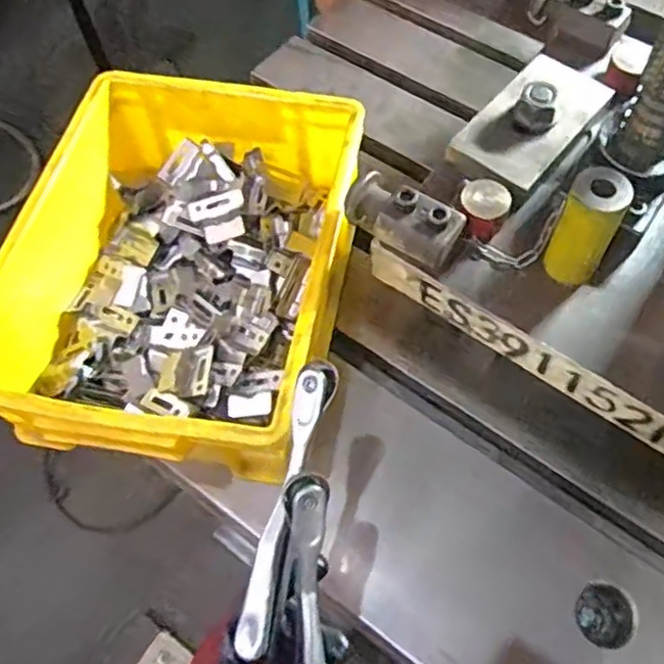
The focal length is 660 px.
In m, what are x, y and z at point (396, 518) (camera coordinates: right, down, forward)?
(0.056, 0.155, 0.565)

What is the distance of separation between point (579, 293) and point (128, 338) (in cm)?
39.2

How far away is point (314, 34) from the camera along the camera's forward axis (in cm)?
86.4

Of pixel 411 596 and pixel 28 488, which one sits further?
pixel 28 488

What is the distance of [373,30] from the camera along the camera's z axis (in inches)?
33.68

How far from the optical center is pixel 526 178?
0.53 m

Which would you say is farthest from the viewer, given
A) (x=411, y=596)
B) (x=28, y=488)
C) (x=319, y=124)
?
(x=28, y=488)

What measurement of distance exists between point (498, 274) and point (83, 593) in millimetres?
1522

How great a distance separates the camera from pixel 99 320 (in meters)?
0.63

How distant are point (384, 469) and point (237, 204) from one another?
0.932 feet

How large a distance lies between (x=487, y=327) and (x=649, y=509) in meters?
0.23

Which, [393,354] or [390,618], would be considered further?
[393,354]

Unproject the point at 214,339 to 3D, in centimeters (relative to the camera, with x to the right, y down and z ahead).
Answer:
(-10.3, 0.6, 60.0)

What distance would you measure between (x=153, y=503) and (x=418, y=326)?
1.26 m

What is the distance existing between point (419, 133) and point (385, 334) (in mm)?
287

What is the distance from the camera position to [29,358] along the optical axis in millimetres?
597

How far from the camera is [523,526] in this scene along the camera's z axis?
569 millimetres

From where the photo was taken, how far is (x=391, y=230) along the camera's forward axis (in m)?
0.51

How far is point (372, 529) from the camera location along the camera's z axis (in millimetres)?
560

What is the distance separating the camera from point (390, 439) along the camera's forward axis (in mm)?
584

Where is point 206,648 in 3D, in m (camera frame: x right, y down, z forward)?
(-0.074, 0.190, 0.423)

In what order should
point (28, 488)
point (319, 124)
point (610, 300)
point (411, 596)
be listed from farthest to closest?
point (28, 488)
point (319, 124)
point (411, 596)
point (610, 300)

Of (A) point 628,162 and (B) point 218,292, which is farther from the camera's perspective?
(B) point 218,292
